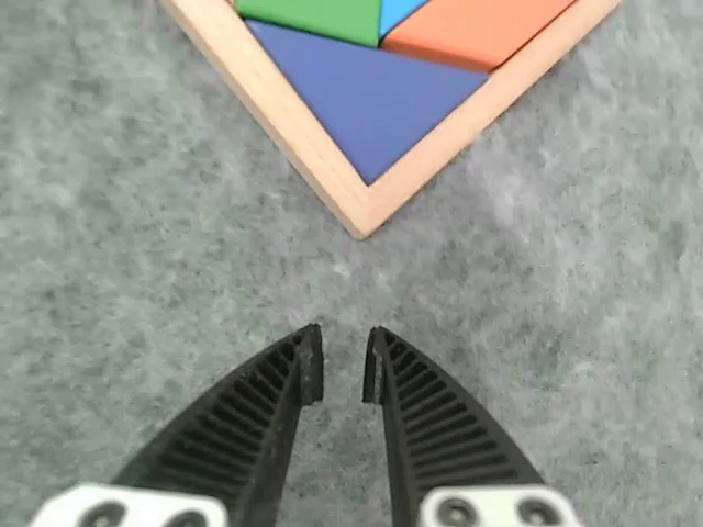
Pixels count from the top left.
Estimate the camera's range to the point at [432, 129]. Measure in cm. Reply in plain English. The depth is 13.5 centimeters.
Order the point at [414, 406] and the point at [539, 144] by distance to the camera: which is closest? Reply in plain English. Going with the point at [414, 406].
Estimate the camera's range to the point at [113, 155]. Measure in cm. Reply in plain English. Looks like 11.6 centimeters.
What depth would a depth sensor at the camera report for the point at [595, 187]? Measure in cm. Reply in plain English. That's 17.0 centimeters.
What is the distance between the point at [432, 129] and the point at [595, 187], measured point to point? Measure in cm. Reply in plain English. It comes to 7.2 centimeters.
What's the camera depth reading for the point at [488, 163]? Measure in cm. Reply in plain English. Close to 15.3 centimeters.
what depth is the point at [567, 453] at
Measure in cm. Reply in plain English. Looks like 16.8 centimeters.
